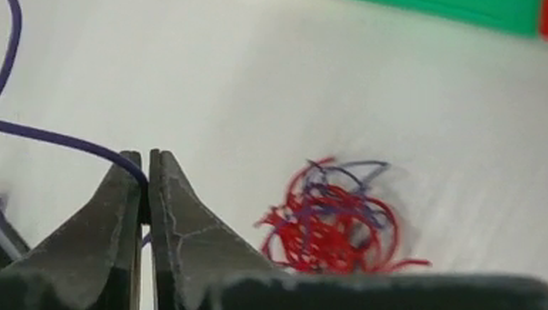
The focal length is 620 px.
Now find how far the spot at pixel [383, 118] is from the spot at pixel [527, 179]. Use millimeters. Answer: Approximately 81 mm.
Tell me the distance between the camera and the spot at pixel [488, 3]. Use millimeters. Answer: Approximately 319 mm.
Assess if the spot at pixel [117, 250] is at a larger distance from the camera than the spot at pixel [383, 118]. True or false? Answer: False.
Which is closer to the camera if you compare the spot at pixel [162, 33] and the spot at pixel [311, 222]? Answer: The spot at pixel [311, 222].
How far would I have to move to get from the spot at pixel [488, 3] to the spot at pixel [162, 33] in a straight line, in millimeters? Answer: Approximately 257 mm.
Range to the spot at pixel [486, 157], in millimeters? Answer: Approximately 344 mm.
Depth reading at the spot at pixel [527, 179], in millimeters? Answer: Approximately 332 mm.
